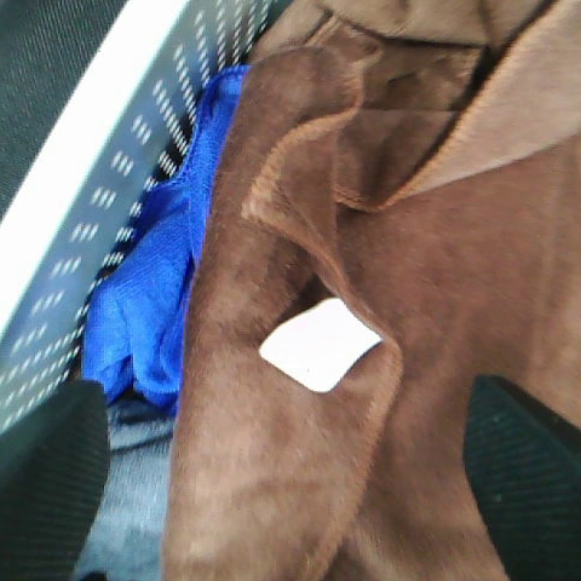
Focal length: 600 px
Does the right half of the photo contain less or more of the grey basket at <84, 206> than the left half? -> Less
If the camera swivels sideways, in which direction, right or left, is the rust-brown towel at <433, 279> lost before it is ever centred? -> Left
